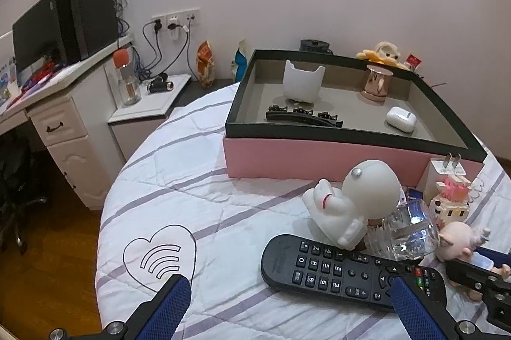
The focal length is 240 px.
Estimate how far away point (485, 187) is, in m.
0.252
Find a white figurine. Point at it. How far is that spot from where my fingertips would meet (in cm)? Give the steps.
Where the fingertips would meet: pixel (288, 269), depth ≈ 13.1 cm
White figurine: pixel (372, 190), depth ≈ 15.5 cm
Ahead = object depth - fingertip depth = 15.5 - 13.1 = 2.4 cm
Right of the fingertips ≈ 5.6 cm
Down from the fingertips ≈ -4.6 cm
Straight-line distance = √(ahead² + right² + down²) = √(2.4² + 5.6² + (-4.6)²) = 7.6 cm
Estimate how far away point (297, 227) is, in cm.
19.6
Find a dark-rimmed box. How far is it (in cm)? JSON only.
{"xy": [260, 149], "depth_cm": 20.2}
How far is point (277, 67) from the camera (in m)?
0.345
